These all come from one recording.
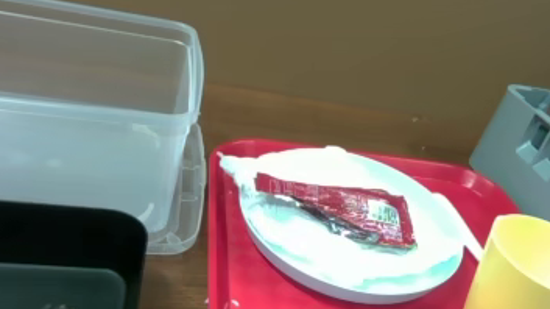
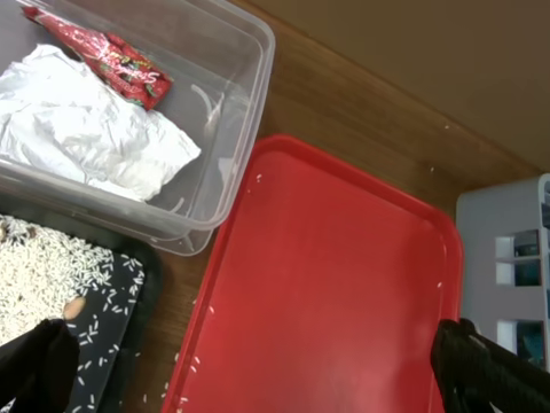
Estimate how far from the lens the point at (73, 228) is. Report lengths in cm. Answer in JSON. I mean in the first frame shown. {"result_cm": 31.5}
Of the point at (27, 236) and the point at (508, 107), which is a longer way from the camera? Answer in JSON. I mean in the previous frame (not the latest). {"result": "point at (508, 107)"}
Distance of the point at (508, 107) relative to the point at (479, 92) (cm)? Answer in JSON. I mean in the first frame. {"result_cm": 15.4}
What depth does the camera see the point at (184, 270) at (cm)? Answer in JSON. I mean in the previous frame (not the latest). {"result_cm": 34.4}
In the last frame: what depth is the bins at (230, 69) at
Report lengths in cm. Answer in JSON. {"result_cm": 36.8}
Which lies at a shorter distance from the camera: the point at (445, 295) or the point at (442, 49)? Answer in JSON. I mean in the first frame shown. {"result": "point at (445, 295)"}
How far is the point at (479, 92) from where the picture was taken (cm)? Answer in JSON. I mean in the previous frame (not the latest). {"result_cm": 66.3}
